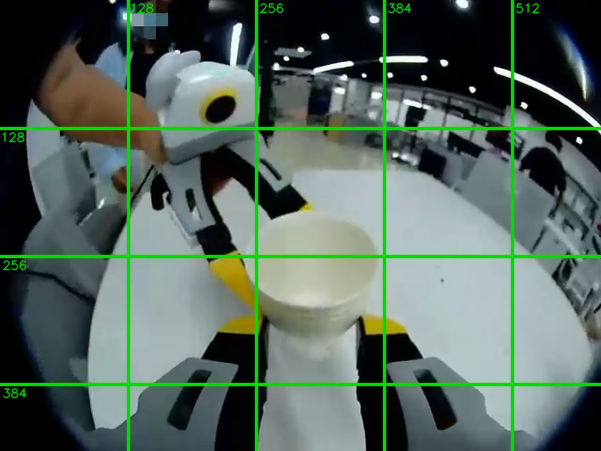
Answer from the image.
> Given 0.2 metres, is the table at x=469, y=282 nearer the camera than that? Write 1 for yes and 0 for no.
0
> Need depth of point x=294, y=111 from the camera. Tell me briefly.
Around 5.6 metres.
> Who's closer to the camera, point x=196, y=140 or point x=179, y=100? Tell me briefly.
Closer: point x=179, y=100
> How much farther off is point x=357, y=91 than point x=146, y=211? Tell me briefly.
4.5 metres more distance.
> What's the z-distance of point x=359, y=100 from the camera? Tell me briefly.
Roughly 5.0 metres.
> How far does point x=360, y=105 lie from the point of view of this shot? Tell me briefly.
Around 4.8 metres.
